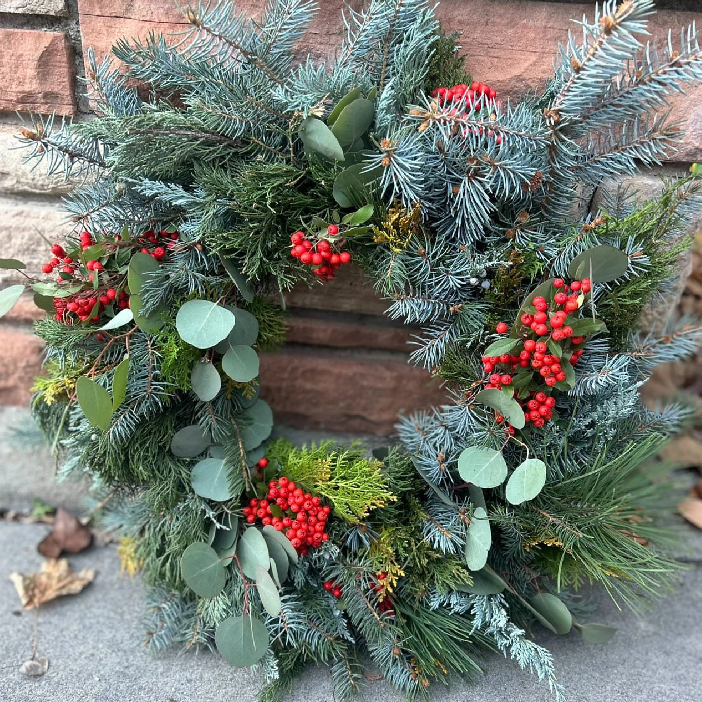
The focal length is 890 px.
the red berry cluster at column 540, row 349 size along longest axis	12.9 cm
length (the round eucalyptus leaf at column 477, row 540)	5.4 cm
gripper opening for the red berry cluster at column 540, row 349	6.8 cm
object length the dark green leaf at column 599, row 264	4.9 cm
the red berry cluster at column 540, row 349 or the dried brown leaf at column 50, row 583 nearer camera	The red berry cluster
